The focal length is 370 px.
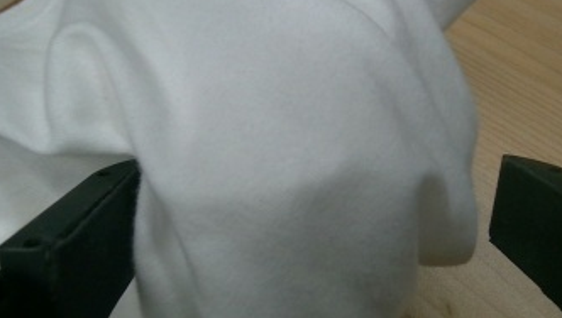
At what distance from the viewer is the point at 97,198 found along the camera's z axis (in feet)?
0.22

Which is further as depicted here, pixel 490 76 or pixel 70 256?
pixel 490 76

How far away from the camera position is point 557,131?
0.16 metres

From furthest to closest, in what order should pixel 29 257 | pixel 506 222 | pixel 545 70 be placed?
pixel 545 70 > pixel 506 222 > pixel 29 257

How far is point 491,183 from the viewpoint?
0.496 ft

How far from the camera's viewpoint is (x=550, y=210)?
0.07 meters

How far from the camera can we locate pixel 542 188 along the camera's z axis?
7.3 cm

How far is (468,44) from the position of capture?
182mm

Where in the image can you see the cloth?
(285,153)

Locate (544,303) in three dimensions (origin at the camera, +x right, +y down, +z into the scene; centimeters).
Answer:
(9.5, 5.2, 13.2)

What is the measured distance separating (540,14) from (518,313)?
152mm

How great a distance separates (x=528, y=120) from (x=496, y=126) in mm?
15

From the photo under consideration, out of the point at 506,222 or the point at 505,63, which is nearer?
the point at 506,222

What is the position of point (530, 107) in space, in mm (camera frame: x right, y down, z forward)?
(115, -24, 165)

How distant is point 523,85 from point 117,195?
0.594 feet

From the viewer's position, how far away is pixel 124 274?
0.252 ft

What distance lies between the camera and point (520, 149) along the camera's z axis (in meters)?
0.16

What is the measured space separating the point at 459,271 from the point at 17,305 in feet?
0.45
